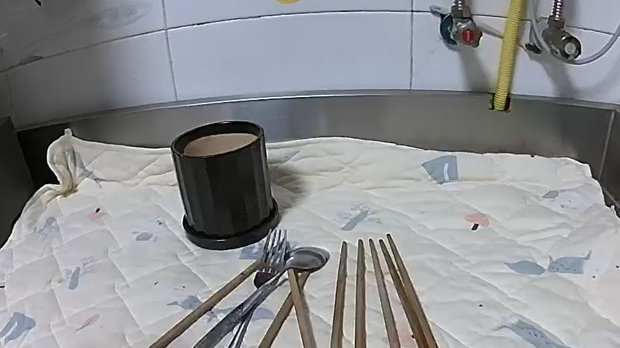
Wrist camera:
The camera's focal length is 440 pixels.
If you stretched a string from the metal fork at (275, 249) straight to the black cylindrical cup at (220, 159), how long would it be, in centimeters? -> Roughly 11.2cm
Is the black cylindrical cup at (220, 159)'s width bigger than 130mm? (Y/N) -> N
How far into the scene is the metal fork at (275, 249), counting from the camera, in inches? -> Roughly 18.0in
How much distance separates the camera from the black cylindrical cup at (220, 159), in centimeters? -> Roughly 40.9cm
